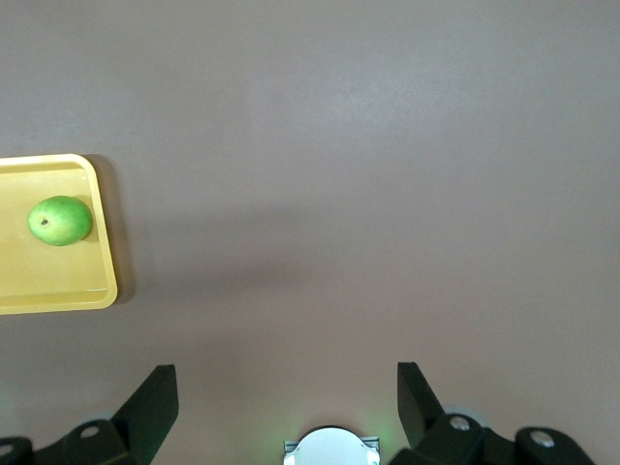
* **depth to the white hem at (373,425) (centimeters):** not in this picture
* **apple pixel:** (59,222)
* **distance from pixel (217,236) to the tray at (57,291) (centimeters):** 31
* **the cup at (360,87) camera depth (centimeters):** not in this picture
